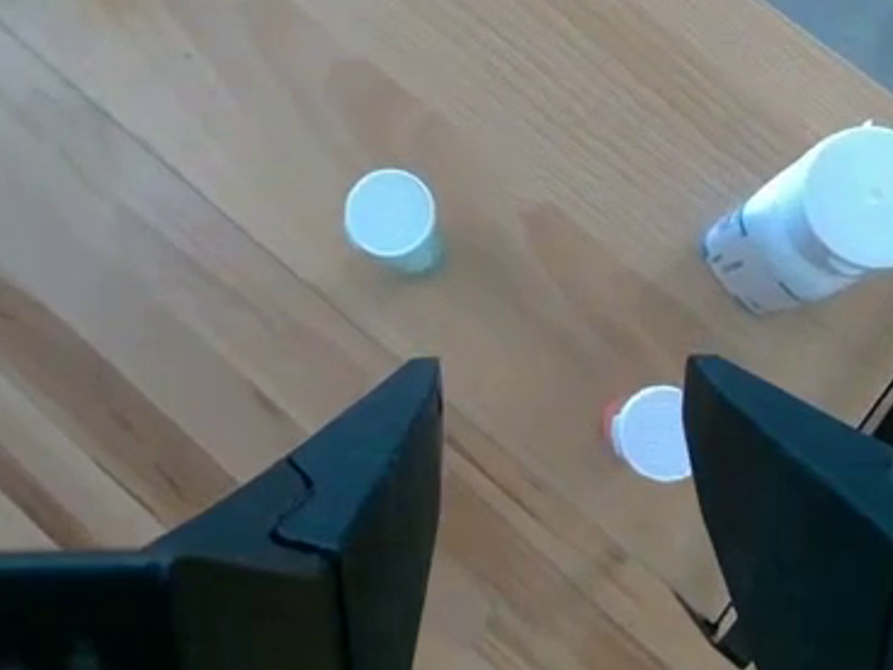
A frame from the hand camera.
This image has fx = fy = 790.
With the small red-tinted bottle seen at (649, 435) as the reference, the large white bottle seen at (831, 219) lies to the right in the picture.
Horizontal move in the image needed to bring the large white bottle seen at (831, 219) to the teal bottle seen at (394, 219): left.
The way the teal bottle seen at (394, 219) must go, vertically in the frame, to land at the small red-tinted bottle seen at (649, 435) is down.
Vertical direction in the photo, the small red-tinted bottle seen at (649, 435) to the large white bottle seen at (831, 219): up.
